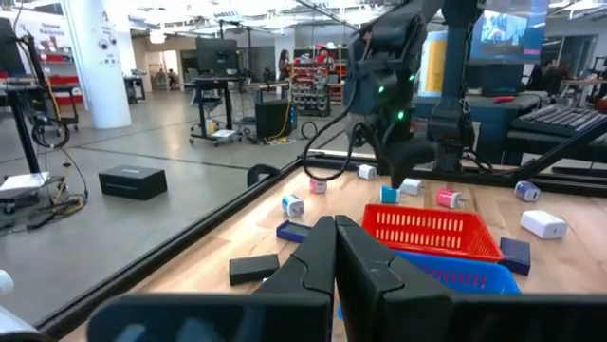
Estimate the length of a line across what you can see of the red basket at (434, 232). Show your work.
True size ≈ 16.2 cm
Opposite edges: (363, 221), (492, 239)
Apparent size = √((492 − 363)² + (239 − 221)²) = 130 px
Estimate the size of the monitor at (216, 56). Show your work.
True size ≈ 46.3 cm
Opposite edges: (197, 56), (236, 56)
Apparent size = 236 − 197 = 39 px
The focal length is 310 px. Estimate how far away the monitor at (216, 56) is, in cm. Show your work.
Depth = focal length × true size ÷ apparent size = 310 × 46.3 ÷ 39 = 368.0 cm
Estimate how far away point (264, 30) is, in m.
4.957
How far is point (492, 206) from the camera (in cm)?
57.7
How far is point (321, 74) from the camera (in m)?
4.897
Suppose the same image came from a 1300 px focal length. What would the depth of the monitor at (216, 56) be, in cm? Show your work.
Depth = focal length × true size ÷ apparent size = 1300 × 46.3 ÷ 39 = 1543.3 cm
